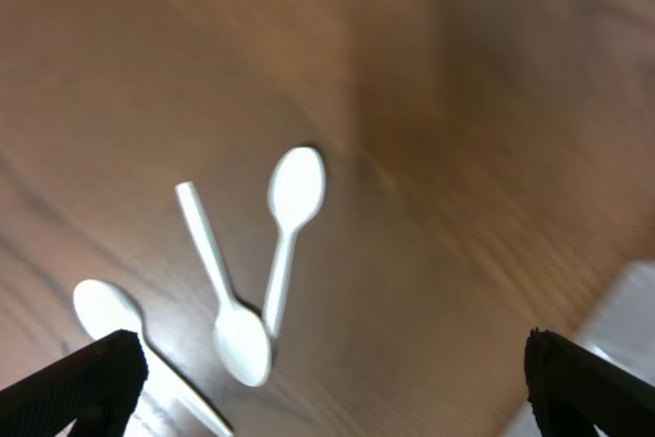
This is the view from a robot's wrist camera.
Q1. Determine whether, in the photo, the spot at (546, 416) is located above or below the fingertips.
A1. below

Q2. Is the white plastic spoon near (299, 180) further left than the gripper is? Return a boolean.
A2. true

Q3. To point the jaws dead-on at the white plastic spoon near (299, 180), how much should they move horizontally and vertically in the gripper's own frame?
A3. 0.025 metres to the left, then 0.057 metres down

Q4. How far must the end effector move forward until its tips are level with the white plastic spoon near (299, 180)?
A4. 0.242 metres

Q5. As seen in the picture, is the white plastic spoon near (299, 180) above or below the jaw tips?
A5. above

